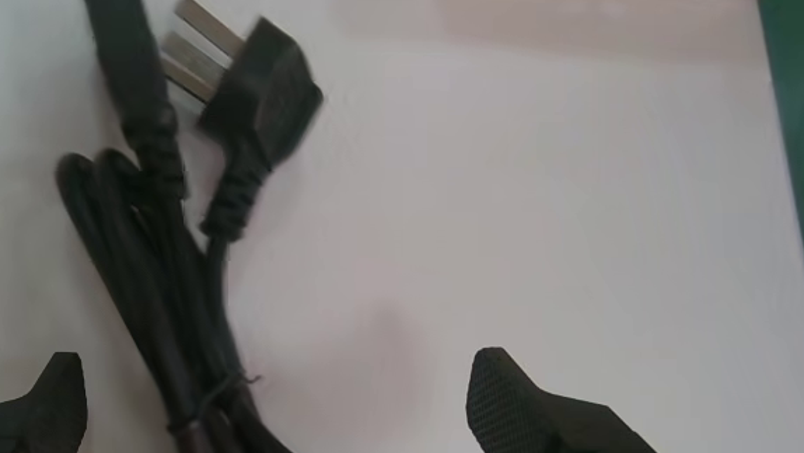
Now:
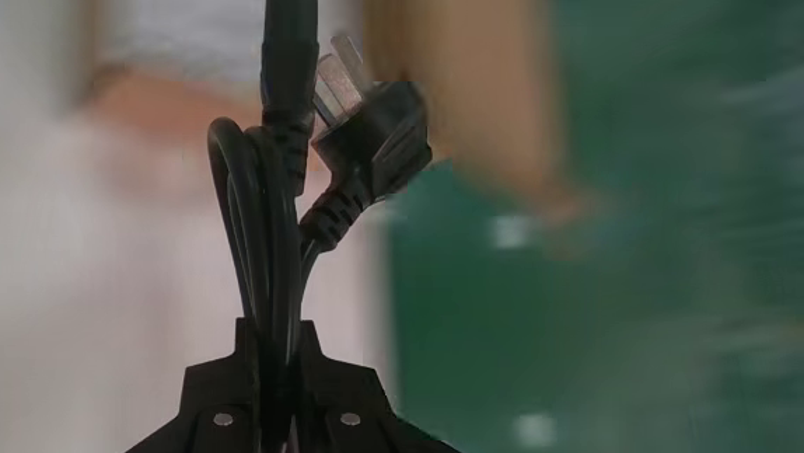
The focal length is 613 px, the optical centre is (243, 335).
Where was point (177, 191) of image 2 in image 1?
[537, 28]
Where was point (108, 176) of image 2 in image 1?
[464, 19]
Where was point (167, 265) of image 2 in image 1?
[538, 117]
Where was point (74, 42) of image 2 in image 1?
out of view
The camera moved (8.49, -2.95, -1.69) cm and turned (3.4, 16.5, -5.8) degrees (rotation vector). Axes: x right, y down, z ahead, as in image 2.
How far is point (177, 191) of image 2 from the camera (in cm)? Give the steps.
Match in image 1: (537, 28)
Lens distortion: small
Corrected for the turn = (537, 28) rotated by (-3.4, -16.5, 5.8) degrees = (361, 117)
Parallax in x = 361 − 177 = 184 px
Pixels from centre = 361 − 243 = 118 px
Depth = (focal length × move right − pixels from centre × move ahead) ÷ parallax = (613 × 8.49 − 118 × (-1.69)) ÷ 184 = (5204.37 − (-199.42)) ÷ 184 = 5403.79 ÷ 184 = 29.4 cm
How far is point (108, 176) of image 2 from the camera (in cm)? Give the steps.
Match in image 1: (464, 19)
Lens distortion: small
Corrected for the turn = (464, 19) rotated by (-3.4, -16.5, 5.8) degrees = (301, 95)
Parallax in x = 301 − 108 = 193 px
Pixels from centre = 301 − 243 = 58 px
Depth = (focal length × move right − pixels from centre × move ahead) ÷ parallax = (613 × 8.49 − 58 × (-1.69)) ÷ 193 = (5204.37 − (-98.02)) ÷ 193 = 5302.39 ÷ 193 = 27.5 cm
